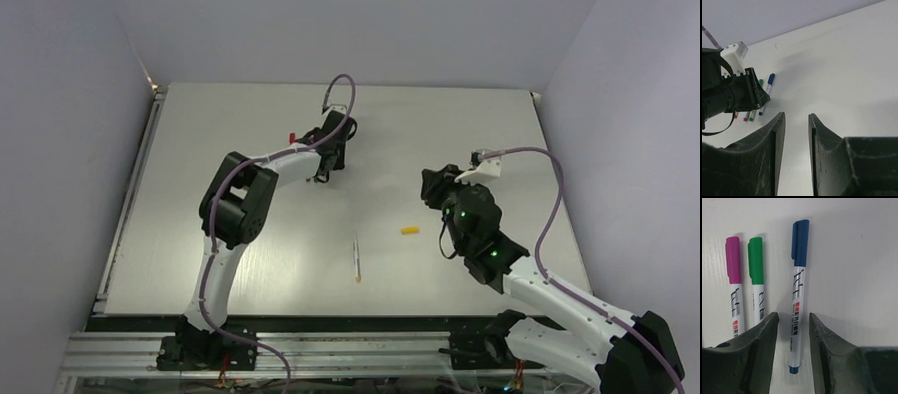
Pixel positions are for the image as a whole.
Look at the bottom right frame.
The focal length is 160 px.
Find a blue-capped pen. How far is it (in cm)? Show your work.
Position in the image: (797, 296)
Edges: (791, 373), (801, 220)
Span in the image = sqrt((801 - 791)**2 + (373 - 220)**2) = 153 px
True span ~ 14.2 cm
Distance from the camera = focal length * true span / span in the image = 160 * 14.2 / 153 = 14.8 cm
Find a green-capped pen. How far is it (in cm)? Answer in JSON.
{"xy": [758, 280], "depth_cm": 14.6}
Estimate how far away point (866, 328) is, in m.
0.154
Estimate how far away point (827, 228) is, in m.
0.149
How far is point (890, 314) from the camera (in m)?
0.152
